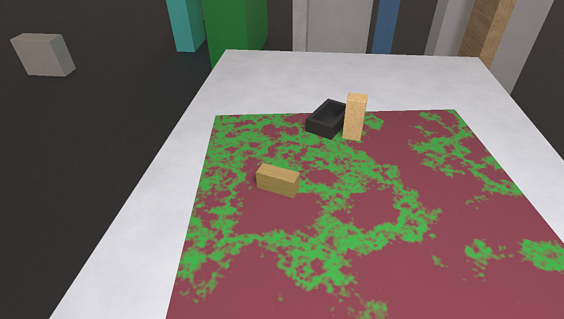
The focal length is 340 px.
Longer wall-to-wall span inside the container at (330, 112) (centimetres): 6.1
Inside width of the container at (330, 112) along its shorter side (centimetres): 3.2
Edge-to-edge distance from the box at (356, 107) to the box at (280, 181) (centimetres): 12.7
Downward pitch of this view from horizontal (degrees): 39
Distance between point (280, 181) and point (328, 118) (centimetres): 18.2
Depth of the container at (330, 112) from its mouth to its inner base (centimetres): 1.5
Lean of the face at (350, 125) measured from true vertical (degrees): 0
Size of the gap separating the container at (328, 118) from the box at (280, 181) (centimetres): 11.6
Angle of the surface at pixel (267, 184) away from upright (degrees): 0
